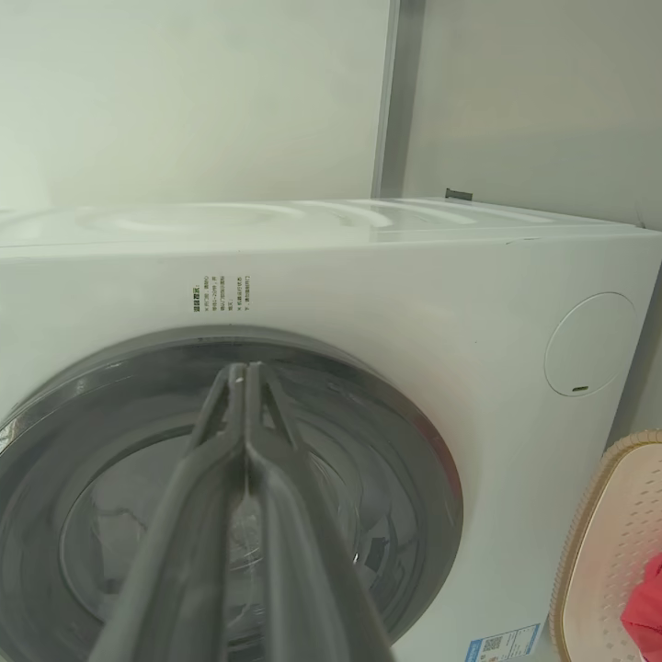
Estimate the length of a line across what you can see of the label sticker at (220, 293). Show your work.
Real span ≈ 5.1 cm
Edges: (191, 293), (250, 293)
Span in pixels = 250 - 191 = 59 px
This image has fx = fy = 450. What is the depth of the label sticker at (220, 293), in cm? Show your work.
Distance from the camera = focal length × real span / span in pixels = 450 × 5.1 / 59 = 38.9 cm
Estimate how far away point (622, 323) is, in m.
0.474
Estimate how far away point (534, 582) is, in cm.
59.4
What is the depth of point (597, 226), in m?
0.483
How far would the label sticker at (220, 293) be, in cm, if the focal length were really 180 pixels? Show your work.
Distance from the camera = focal length × real span / span in pixels = 180 × 5.1 / 59 = 15.6 cm
